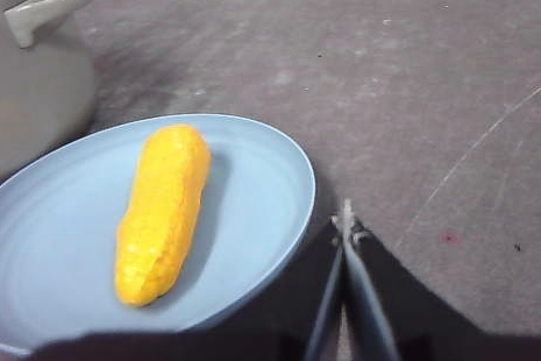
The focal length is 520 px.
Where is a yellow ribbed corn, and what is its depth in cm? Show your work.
Pixel: (158, 221)
Opposite edges: (129, 205), (194, 225)
Apparent size = √((194 − 129)² + (225 − 205)²) = 68 px
Physical size ≈ 3.6 cm
Distance = focal length × physical size / apparent size = 520 × 3.6 / 68 = 27.5 cm
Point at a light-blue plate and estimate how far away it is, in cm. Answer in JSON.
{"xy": [40, 236], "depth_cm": 31.2}
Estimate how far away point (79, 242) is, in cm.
30.7
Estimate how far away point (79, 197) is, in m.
0.341
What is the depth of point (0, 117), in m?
0.322
